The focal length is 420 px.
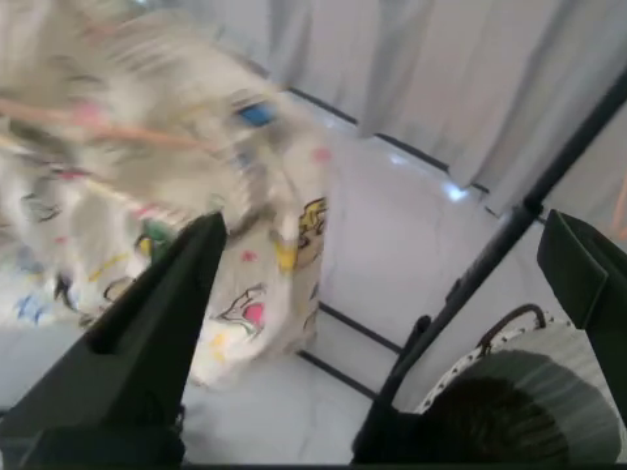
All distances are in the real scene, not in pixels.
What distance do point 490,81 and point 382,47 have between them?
0.35 meters

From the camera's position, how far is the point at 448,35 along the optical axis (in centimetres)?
121.7

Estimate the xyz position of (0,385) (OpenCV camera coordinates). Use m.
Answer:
(-0.703, 0.341, 1.013)

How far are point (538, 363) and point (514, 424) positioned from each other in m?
0.22

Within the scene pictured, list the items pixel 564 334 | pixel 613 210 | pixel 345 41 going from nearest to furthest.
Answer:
pixel 564 334, pixel 613 210, pixel 345 41

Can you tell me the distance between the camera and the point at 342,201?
4.592 ft

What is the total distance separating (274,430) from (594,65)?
1.16m

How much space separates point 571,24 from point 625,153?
1.284ft

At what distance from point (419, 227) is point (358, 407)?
60.6 centimetres

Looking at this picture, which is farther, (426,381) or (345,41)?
(345,41)

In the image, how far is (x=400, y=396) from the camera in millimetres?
1055

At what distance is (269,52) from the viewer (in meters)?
1.55

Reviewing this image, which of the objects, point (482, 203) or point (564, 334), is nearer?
point (564, 334)

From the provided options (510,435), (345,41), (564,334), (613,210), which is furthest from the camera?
(345,41)

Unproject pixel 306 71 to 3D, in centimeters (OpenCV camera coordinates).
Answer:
(-2.4, -61.5, 160.0)

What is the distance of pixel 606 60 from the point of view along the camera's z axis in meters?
0.94

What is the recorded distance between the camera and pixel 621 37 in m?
0.90

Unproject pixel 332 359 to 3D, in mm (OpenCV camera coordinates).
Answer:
(51, 325, 1101)

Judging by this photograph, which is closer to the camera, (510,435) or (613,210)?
(510,435)

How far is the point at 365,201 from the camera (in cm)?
140.8

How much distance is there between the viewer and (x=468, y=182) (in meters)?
1.41

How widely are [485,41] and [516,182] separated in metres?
0.43

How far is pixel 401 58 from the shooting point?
1342 millimetres
